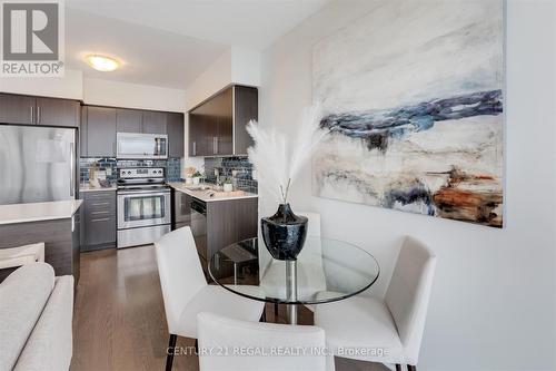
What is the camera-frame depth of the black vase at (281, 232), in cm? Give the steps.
Edges: (284, 203), (284, 260)
Actual span parallel to the image plane: about 31.4 cm
Apparent span = 260 - 203 = 57 px
Focal length: about 270 px
Distance from the camera = focal length * actual span / apparent span = 270 * 31.4 / 57 = 148.7 cm
